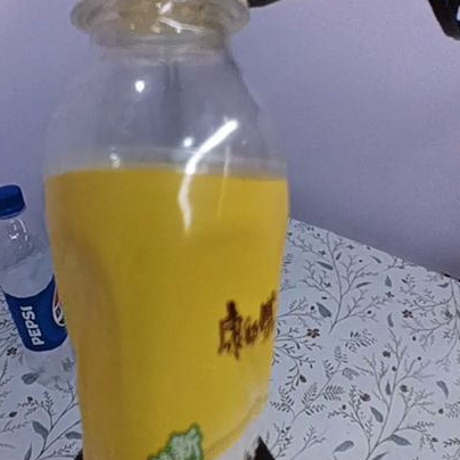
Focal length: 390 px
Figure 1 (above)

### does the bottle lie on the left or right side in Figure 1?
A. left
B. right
A. left

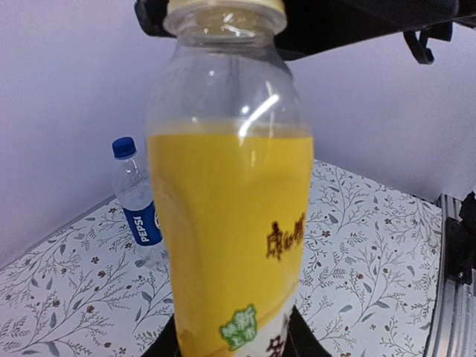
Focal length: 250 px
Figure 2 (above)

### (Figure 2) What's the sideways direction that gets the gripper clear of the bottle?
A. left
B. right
B. right

